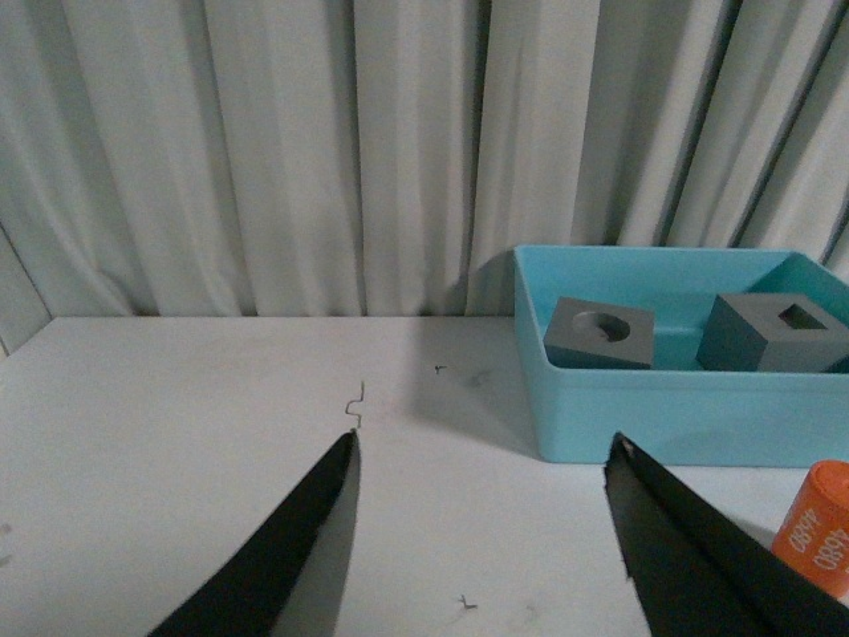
> How far must the end effector move forward until its tips are level with the cylinder at 819,527? Use millimeters. Just the number.
139
> what sideways move puts the gripper in line with the cylinder at 819,527? Use millimeters.
right 234
> vertical offset of the cylinder at 819,527 from the tool axis in the gripper's own frame? Use millimeters.
down 199
